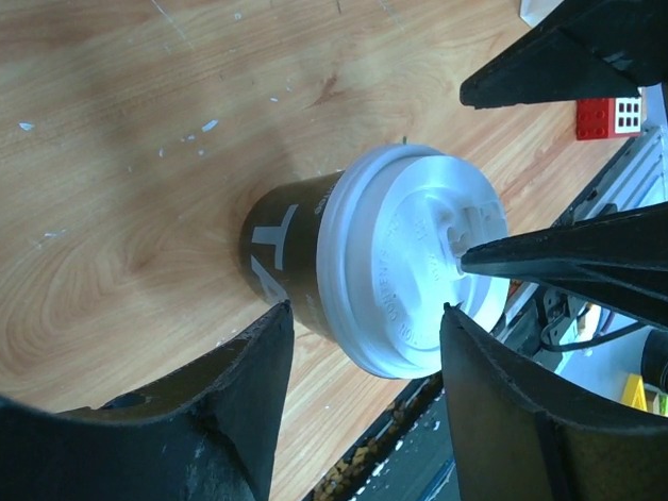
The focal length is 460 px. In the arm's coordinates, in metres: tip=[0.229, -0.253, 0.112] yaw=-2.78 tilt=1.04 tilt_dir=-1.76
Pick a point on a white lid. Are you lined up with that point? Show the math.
White lid: at (414, 207)
Going straight down, the gripper lands at: (365, 313)
Gap right in the image ≈ 0.020 m
Gap up in the image ≈ 0.035 m
Image right, in the arm's axes = (cos(yaw), sin(yaw)) = (cos(-2.78), sin(-2.78)) = (-0.935, -0.354)
Image up, in the arm's axes = (-sin(yaw), cos(yaw)) = (0.354, -0.935)
Move = gap right × image right + gap up × image up = 0.020 × (-0.935, -0.354) + 0.035 × (0.354, -0.935) = (-0.006, -0.040) m
Goal = tip + move = (0.229, -0.253) + (-0.006, -0.040) = (0.223, -0.293) m
Length of the move = √((-0.006)² + (-0.040)²) = 0.040 m
Lined up (within 0.02 m)? 0.040 ≥ 0.02, so no
